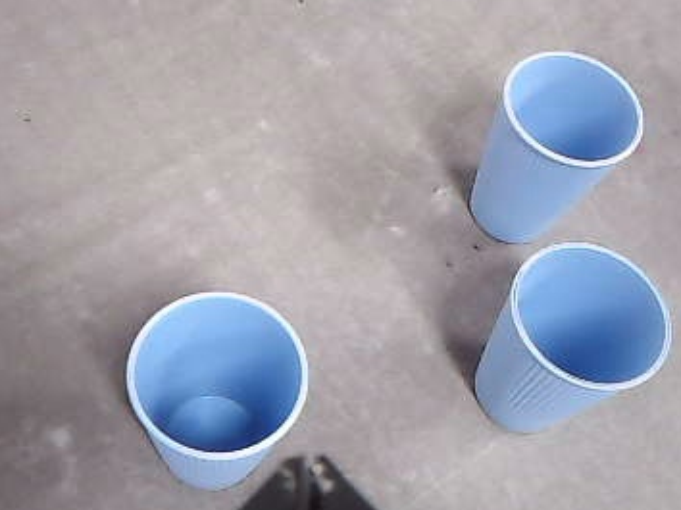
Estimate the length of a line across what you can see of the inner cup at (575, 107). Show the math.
Actual span ≈ 8.2 cm
Edges: (504, 90), (642, 124)
Apparent span = sqrt((642 - 504)^2 + (124 - 90)^2) = 142 px
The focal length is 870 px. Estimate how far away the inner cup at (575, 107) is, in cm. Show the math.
Distance = focal length * actual span / apparent span = 870 * 8.2 / 142 = 50.2 cm
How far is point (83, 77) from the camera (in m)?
0.605
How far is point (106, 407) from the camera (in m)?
0.502
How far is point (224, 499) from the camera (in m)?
0.487
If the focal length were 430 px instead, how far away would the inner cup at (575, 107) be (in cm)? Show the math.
Distance = focal length * actual span / apparent span = 430 * 8.2 / 142 = 24.8 cm
